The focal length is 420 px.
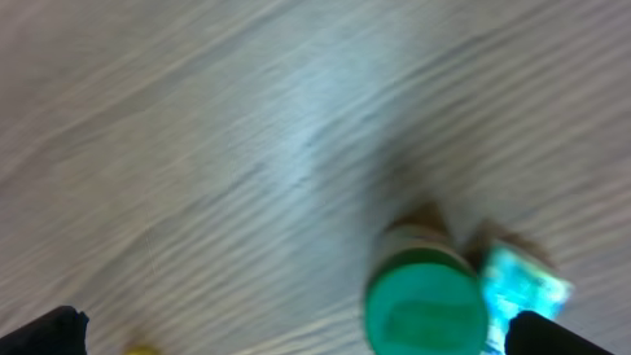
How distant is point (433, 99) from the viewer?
28.0 cm

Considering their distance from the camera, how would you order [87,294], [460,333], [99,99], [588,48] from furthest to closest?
[87,294] → [99,99] → [588,48] → [460,333]

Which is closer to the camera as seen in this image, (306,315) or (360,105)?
(360,105)

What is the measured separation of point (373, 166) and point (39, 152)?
0.861 feet

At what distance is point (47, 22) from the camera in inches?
12.24

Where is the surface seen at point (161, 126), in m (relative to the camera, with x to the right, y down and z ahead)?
(-0.115, -0.038, 0.310)

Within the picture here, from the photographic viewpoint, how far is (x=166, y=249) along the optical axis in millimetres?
324

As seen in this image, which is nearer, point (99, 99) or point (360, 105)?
point (360, 105)

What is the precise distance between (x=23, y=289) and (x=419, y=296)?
1.084ft

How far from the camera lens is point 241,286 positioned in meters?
0.319

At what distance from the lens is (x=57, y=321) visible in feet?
0.273

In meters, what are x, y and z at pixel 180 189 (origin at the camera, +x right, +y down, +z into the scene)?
(-0.102, 0.009, 0.315)

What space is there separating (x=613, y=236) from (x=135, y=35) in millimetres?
356

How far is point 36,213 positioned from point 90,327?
0.104 m

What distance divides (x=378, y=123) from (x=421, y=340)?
5.50 inches

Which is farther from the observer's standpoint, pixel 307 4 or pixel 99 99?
pixel 99 99

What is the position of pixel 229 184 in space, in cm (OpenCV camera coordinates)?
(-6.3, 0.5, 30.9)

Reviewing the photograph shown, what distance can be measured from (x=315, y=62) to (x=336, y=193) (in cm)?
9.2

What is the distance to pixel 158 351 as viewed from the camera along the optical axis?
33.8 cm

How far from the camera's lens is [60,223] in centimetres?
33.4

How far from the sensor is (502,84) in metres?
0.272

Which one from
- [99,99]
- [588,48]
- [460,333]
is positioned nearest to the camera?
[460,333]

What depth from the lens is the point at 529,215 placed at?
281 millimetres
